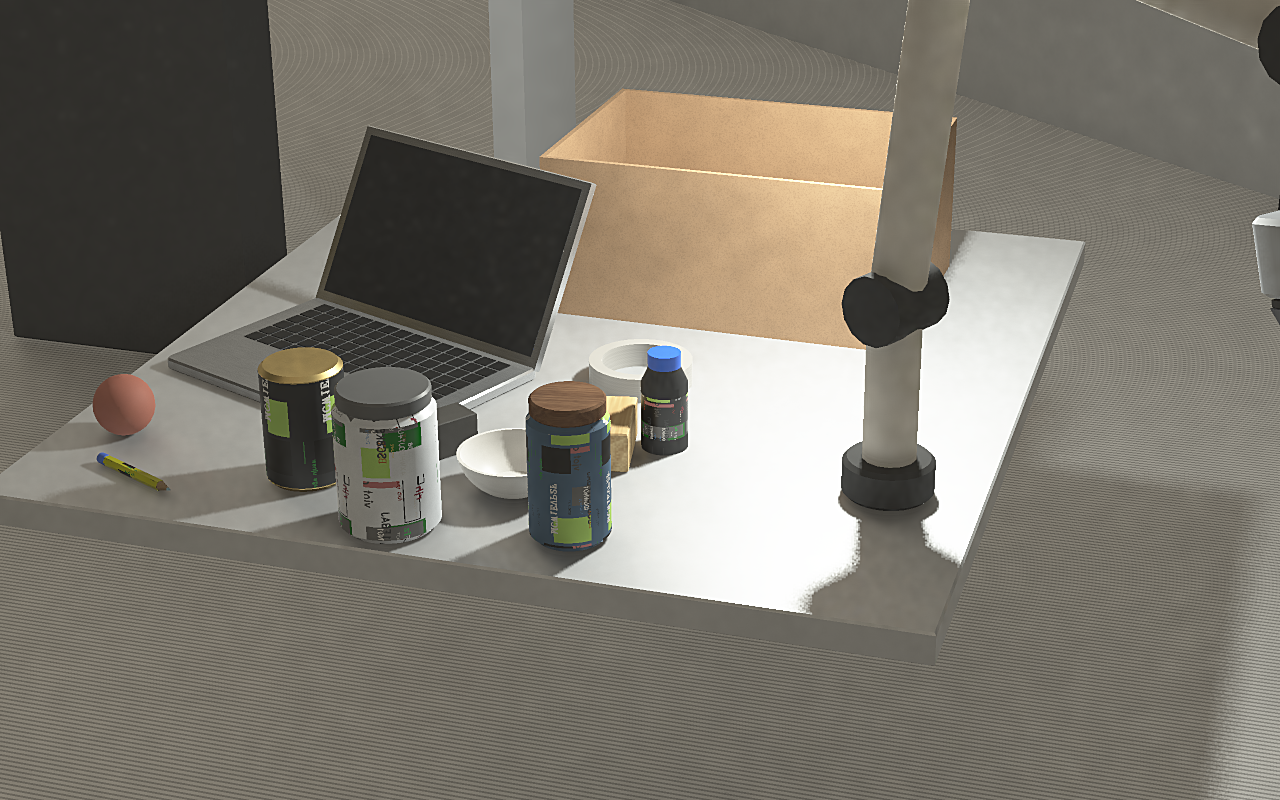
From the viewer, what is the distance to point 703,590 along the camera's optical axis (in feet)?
5.80

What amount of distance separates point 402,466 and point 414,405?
0.171 feet

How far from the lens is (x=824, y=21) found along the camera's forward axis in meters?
5.56

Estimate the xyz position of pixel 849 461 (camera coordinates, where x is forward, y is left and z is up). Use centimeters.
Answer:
(190.4, -18.1, -5.3)

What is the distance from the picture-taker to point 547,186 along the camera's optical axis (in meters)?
2.18

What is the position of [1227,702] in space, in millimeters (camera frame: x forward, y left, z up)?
(2766, -737, -380)

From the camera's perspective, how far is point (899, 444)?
188.3 centimetres

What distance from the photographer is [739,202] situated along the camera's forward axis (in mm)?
2200

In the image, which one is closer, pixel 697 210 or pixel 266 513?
pixel 266 513

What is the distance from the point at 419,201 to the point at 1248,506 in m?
1.54

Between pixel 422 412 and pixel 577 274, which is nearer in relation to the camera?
pixel 422 412

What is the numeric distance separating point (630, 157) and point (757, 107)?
165mm

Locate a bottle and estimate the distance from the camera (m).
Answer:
(664, 403), 1.977 m

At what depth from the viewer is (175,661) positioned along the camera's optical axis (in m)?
2.88

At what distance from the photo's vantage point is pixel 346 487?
183.3 cm

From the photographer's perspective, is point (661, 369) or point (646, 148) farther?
point (646, 148)

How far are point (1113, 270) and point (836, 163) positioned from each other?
1.86 m

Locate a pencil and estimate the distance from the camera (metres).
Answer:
(132, 472), 1.957 metres

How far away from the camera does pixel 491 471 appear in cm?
195.6
